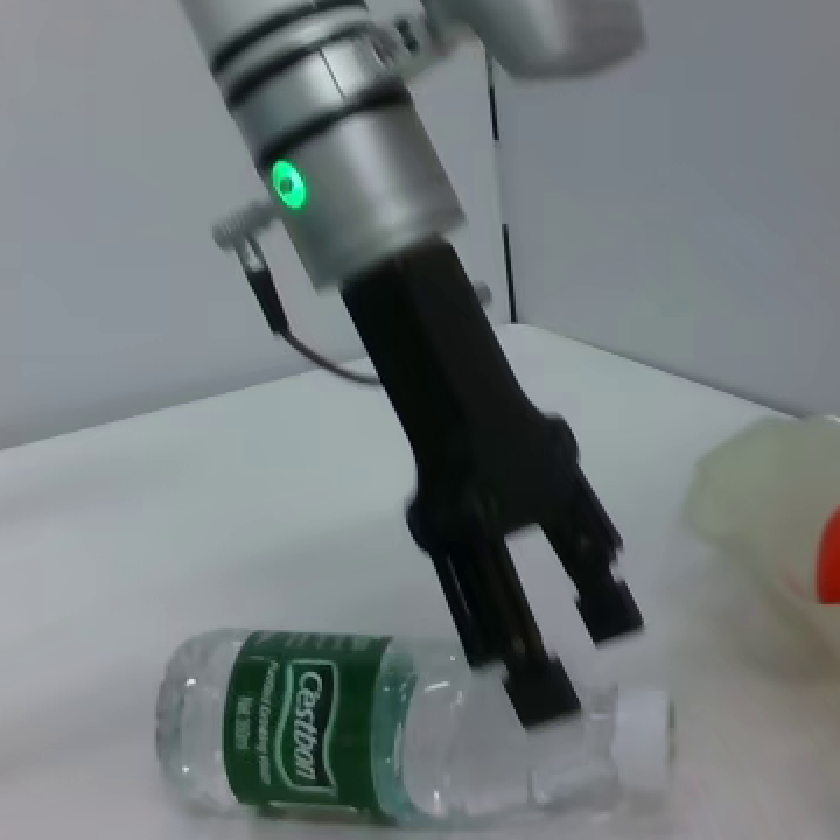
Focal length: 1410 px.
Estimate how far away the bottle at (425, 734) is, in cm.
48.9
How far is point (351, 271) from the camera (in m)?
0.432
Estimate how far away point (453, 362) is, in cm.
42.9
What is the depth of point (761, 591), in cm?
61.0
